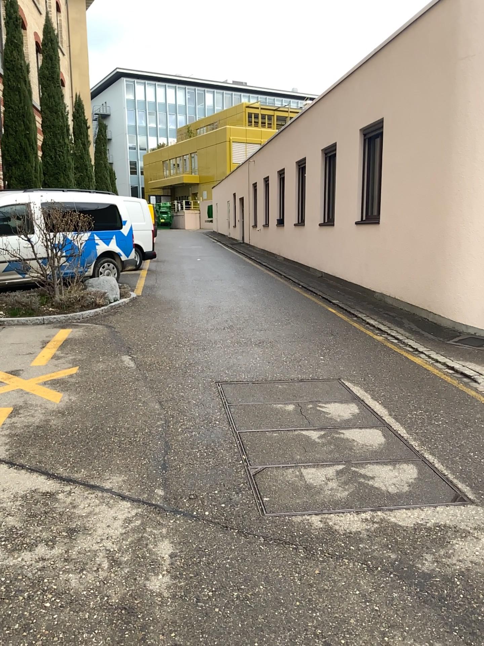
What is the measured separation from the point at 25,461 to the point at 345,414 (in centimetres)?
236

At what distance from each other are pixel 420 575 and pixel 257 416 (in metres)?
1.98

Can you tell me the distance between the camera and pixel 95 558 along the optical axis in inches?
94.7

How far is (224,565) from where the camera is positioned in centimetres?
238

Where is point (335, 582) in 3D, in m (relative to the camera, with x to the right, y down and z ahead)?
(0.40, 1.14, 2.30)

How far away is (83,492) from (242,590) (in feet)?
3.82

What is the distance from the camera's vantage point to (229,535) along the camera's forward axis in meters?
2.62

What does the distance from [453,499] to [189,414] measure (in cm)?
200

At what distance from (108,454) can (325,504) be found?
1420mm

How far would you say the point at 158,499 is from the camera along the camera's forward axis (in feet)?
9.59

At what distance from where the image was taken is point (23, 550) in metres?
2.44

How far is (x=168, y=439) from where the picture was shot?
372cm

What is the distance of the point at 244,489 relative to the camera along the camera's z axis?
3070 mm

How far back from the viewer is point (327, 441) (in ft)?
12.3

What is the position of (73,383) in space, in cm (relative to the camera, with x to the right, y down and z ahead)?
(-149, 60, 477)

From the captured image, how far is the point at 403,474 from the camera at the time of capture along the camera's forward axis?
329 cm

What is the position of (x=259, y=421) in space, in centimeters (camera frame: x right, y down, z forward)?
(14, 80, 409)
